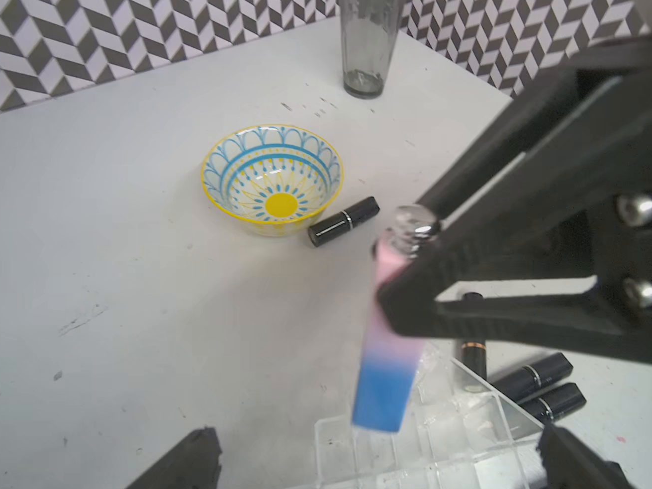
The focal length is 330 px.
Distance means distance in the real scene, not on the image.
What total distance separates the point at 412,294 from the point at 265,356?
204mm

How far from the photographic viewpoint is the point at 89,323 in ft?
0.919

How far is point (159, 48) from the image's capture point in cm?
48.2

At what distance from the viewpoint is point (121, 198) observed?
0.352 metres

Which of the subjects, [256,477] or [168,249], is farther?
[168,249]

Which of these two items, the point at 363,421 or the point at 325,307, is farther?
the point at 325,307

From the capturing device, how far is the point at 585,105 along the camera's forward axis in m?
0.069

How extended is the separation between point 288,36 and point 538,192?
59.1 centimetres

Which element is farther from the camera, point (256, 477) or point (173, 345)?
point (173, 345)

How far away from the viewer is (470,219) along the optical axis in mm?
79

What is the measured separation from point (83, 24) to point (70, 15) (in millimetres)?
13

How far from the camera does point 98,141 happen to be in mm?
394

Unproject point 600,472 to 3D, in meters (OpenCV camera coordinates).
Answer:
(0.059, 0.046, 0.065)

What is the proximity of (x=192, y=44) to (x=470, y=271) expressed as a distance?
55.0 centimetres

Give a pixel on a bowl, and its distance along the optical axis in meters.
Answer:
[244,159], 0.336 meters

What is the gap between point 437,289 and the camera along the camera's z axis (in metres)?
0.085

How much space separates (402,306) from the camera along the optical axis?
0.090m

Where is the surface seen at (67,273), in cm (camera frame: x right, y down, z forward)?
(-21.1, 2.3, 30.4)
